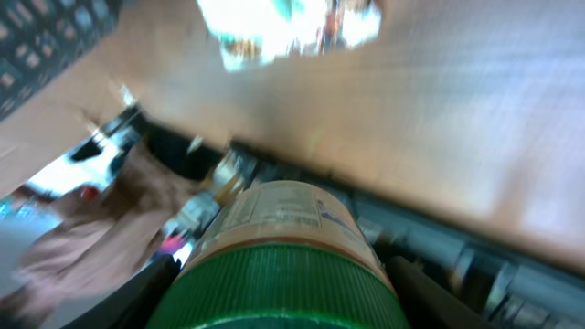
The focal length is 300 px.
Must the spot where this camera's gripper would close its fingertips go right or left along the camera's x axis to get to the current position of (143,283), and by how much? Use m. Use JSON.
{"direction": "left", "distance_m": 0.036}

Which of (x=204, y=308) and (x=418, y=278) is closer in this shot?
(x=204, y=308)

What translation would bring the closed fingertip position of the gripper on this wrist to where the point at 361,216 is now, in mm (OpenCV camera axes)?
(90, 31, 275)

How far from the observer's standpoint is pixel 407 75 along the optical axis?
216 millimetres

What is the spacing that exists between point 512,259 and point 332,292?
302 mm

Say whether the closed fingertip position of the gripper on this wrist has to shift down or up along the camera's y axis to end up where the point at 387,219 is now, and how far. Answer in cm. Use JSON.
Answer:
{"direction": "down", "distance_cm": 3.2}

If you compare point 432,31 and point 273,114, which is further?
point 273,114

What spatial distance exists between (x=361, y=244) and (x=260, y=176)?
346mm

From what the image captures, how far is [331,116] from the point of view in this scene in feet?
1.009

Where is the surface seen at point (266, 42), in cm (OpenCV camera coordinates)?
(-1.8, -9.5, 23.1)

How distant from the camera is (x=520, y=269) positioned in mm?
274

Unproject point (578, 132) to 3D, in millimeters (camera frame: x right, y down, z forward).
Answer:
(169, -18, 172)

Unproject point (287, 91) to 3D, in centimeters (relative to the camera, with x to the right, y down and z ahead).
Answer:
(-0.3, -7.8, 32.5)

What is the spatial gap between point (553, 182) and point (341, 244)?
8.46 inches

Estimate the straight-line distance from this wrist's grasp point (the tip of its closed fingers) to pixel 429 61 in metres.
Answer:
0.173

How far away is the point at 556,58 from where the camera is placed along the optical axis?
153 mm

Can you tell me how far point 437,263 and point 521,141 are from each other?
17.4 centimetres

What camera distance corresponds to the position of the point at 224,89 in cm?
41.2

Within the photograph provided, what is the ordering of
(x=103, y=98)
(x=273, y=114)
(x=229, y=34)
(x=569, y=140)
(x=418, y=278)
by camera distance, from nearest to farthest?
(x=418, y=278) < (x=569, y=140) < (x=229, y=34) < (x=273, y=114) < (x=103, y=98)

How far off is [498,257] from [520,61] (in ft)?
0.667

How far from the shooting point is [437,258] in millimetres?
320

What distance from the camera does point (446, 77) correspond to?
0.650ft

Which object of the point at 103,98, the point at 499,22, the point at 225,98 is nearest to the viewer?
the point at 499,22

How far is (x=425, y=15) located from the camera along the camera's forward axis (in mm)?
178

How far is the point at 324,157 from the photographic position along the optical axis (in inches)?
14.84

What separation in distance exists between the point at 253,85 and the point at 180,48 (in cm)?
13.4

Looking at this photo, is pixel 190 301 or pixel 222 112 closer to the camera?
pixel 190 301
